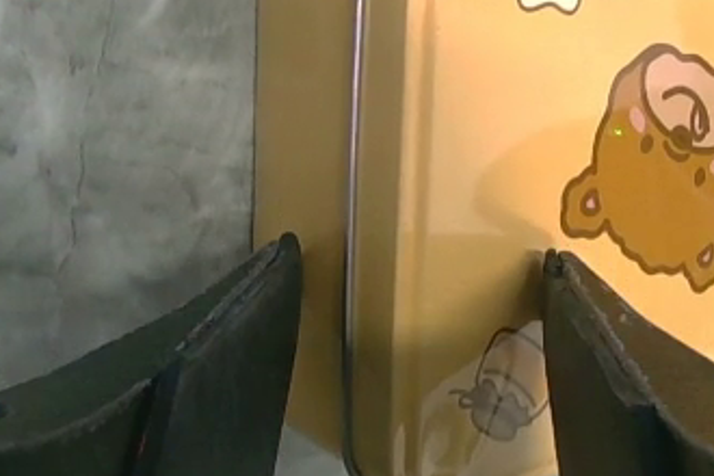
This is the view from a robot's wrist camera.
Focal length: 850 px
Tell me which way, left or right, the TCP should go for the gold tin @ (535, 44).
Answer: Right
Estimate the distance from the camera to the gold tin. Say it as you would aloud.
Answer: Fourteen centimetres
